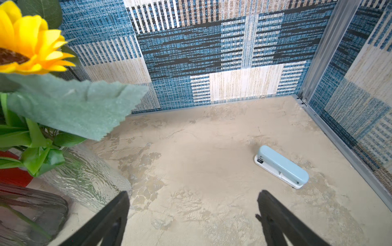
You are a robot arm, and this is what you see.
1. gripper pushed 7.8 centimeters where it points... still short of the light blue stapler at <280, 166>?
yes
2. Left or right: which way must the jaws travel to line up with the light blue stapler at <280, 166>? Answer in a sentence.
To center on the light blue stapler at <280, 166>, the arm must translate right.
